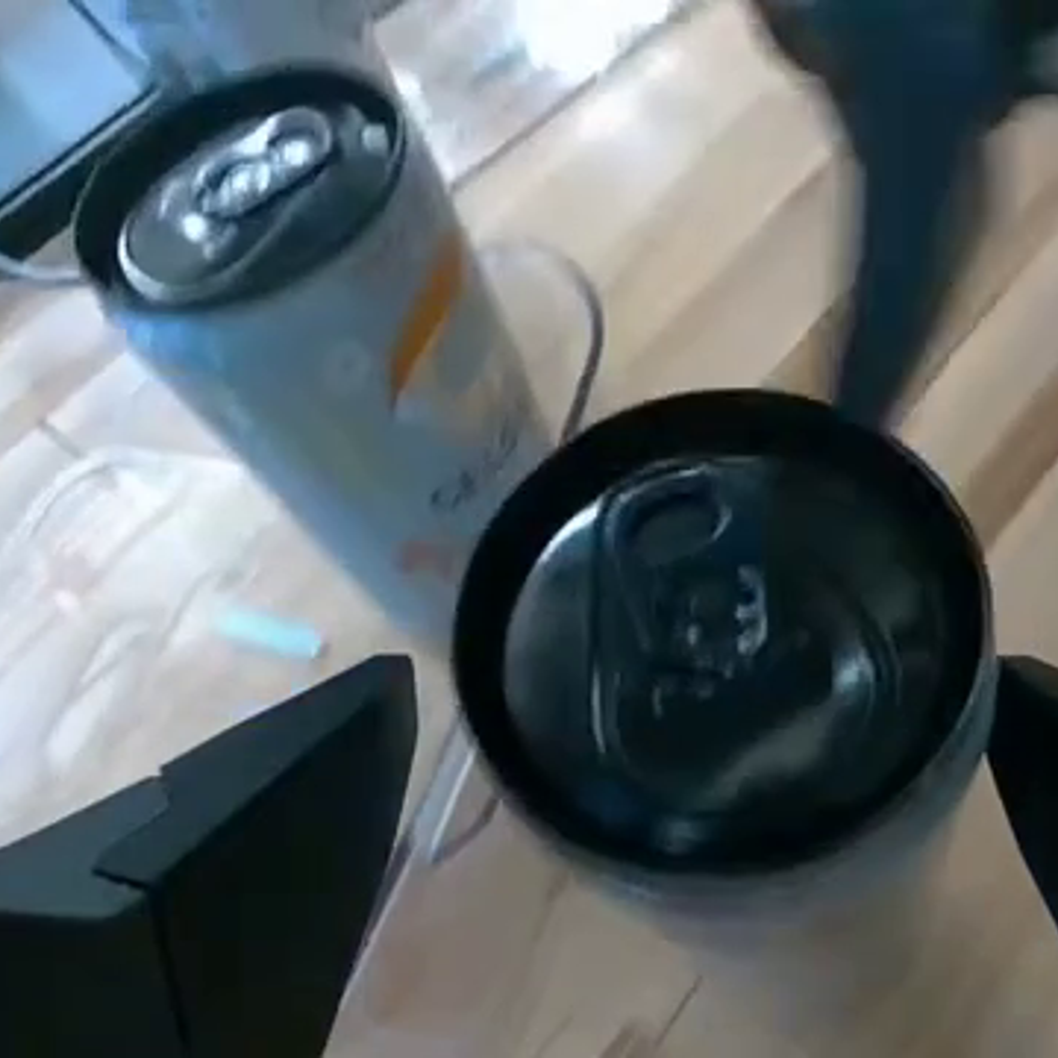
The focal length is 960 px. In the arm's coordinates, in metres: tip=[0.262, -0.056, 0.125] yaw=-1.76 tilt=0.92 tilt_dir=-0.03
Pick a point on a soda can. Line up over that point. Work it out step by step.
Soda can: at (715, 662)
Going straight down, the gripper lands at: (714, 704)
Error right in the image: about 0.003 m
Error up in the image: about -0.004 m
Image right, in the arm's axes = (cos(yaw), sin(yaw)) = (cos(-1.76), sin(-1.76)) = (-0.188, -0.982)
Image up, in the arm's axes = (-sin(yaw), cos(yaw)) = (0.982, -0.188)
Move = error right * image right + error up * image up = 0.003 * (-0.188, -0.982) + (-0.004) * (0.982, -0.188) = (-0.004, -0.002) m
New position = tip + move = (0.262, -0.056) + (-0.004, -0.002) = (0.258, -0.058) m
Distance to move = sqrt((-0.004)^2 + (-0.002)^2) = 0.004 m
Lined up before moving (within 0.02 m)? 0.004 < 0.02, so yes
